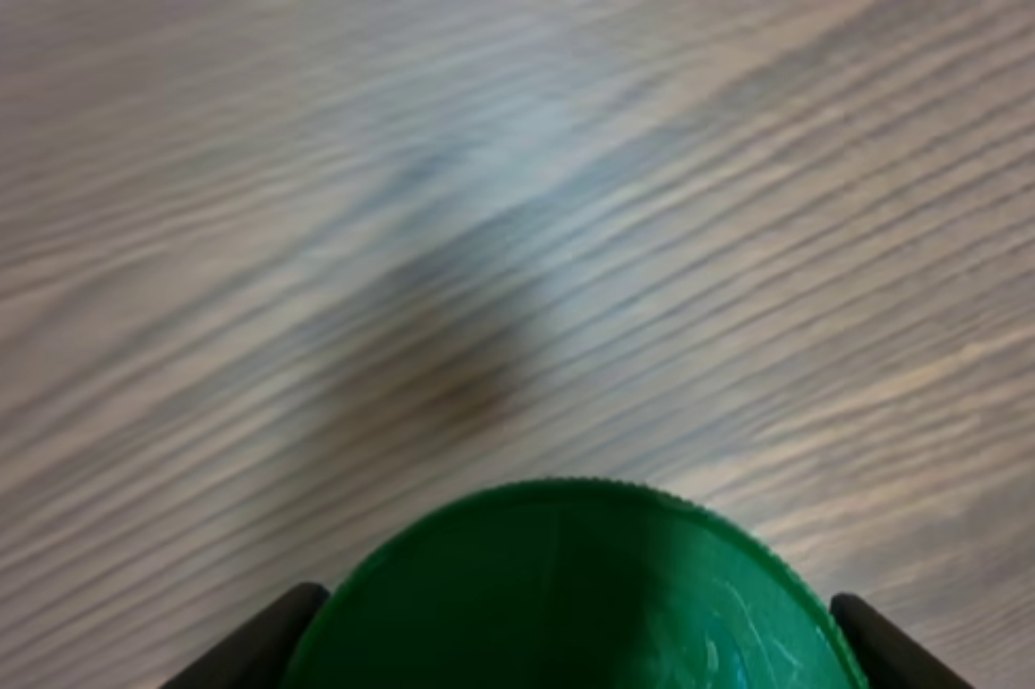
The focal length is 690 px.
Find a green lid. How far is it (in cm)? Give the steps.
Position in the image: (574, 626)
Edges: (315, 622), (832, 622)
Size in pixels = 832 − 315 = 517 px
Real size ≈ 5.4 cm
Distance = focal length × real size / size in pixels = 690 × 5.4 / 517 = 7.2 cm
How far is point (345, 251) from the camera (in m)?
0.21
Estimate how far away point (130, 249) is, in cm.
19.9
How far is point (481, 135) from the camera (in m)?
0.21
